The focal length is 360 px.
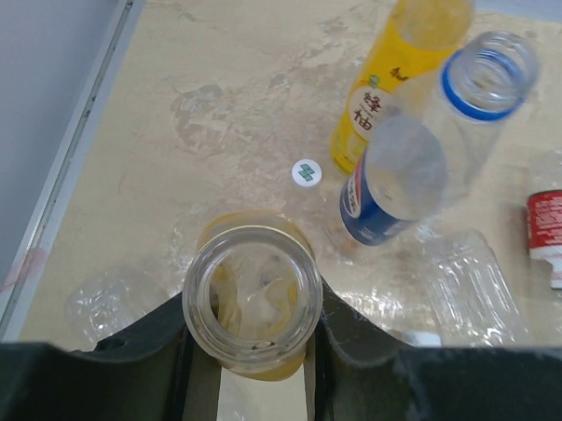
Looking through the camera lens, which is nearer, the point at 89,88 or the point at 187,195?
the point at 187,195

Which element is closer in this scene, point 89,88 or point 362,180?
point 362,180

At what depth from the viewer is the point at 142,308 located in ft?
1.030

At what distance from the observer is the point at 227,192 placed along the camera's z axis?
350mm

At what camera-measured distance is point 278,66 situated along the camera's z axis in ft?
1.288

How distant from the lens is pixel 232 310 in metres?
0.090

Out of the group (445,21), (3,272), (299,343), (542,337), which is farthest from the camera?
(3,272)

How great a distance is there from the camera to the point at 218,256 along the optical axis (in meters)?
0.088

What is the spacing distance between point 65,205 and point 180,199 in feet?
0.367

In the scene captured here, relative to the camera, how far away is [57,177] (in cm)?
37.0

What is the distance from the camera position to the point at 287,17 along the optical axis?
41.3cm

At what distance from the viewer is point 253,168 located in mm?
358

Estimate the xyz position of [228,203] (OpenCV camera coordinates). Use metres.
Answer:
(-0.050, -0.007, 0.347)

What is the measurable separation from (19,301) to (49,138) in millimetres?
170

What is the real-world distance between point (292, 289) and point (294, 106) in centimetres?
31.5

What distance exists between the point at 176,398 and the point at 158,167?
1.052 feet

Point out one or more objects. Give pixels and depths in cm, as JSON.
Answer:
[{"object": "orange bottle", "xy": [253, 311], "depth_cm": 9.1}]

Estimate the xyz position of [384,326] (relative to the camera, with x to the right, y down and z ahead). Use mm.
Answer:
(91, 102, 316)
